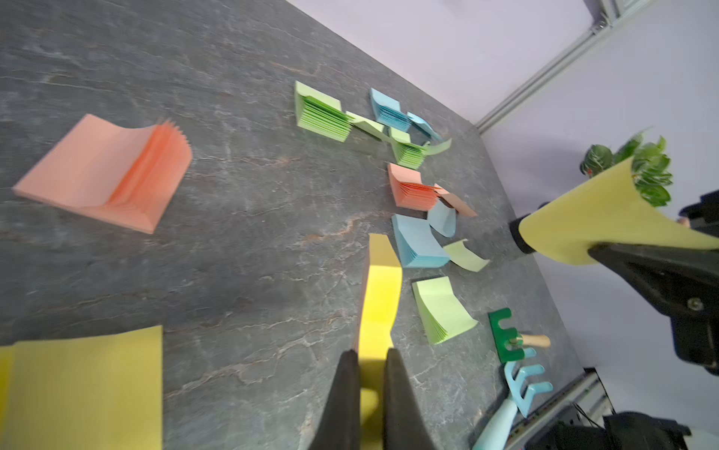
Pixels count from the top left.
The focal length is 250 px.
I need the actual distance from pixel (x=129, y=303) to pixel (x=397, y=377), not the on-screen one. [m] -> 0.203 metres
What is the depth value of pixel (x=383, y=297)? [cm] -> 8.6 centimetres
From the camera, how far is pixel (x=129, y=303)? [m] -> 0.179 metres
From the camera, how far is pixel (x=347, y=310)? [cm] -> 27.7 centimetres
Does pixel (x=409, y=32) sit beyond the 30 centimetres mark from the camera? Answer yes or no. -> yes
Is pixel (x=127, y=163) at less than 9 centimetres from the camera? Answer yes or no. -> no
